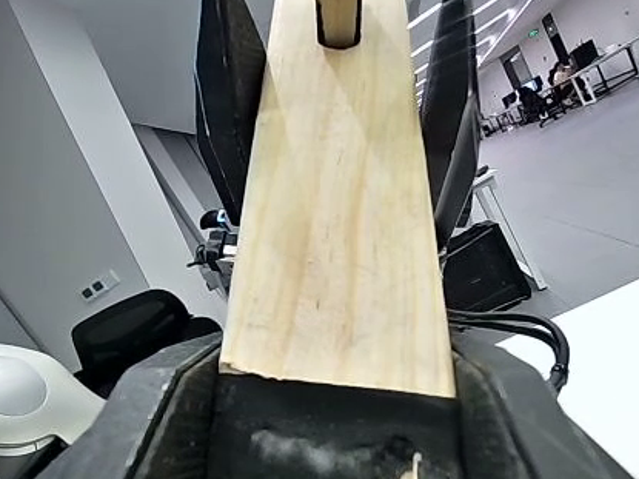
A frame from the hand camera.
(1) Depth-wise, how much farther is pixel <359, 180> than pixel <170, 391>?
Solution: About 3.4 centimetres
(2) Next, the distance between pixel <253, 441> and pixel <487, 419>.
Solution: About 3.7 centimetres
(3) How far off is pixel <170, 391> from pixel <288, 197>?
Solution: About 4.8 centimetres
(4) Which is farther from the spot the photo was taken from, pixel <253, 441> or pixel <288, 197>?
Solution: Pixel <288, 197>
(5) What is the distance between the camera and pixel <153, 453>?
Solution: About 5.7 centimetres
(6) Estimate depth: pixel <487, 419>.
Solution: About 6.4 centimetres
(7) Give the depth of pixel <473, 472> relative to the camera.
Solution: About 6.6 centimetres
